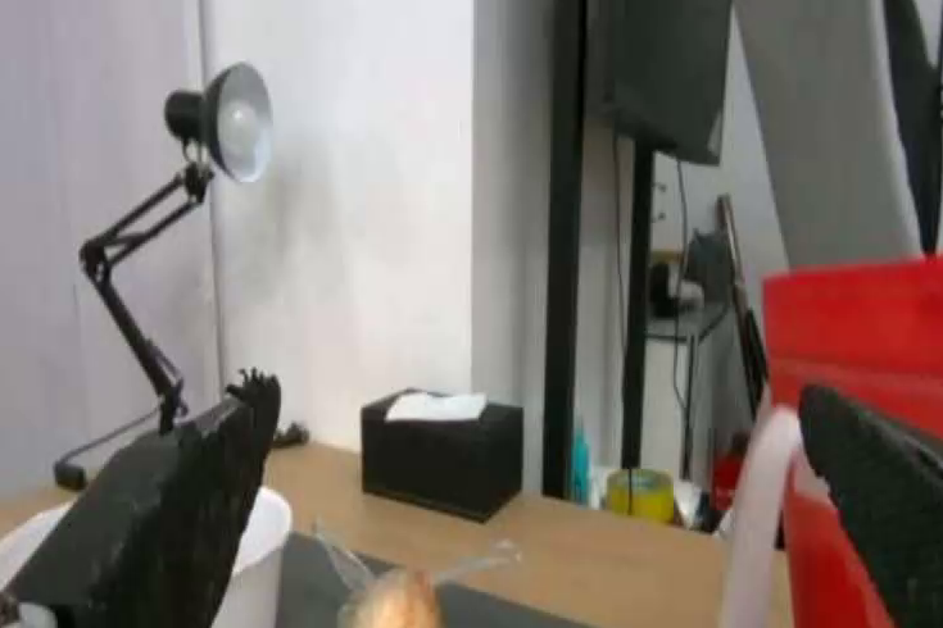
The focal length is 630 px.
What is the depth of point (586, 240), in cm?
127.1
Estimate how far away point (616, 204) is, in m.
1.42
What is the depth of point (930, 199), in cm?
151.3
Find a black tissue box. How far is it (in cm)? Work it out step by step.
Location: (461, 469)
Edge pixels: (362, 445), (521, 467)
Size in the image = sqrt((521 - 362)**2 + (467 - 445)**2) = 161 px
Physical size ~ 22.4 cm
Depth = focal length * physical size / size in the image = 630 * 22.4 / 161 = 87.7 cm
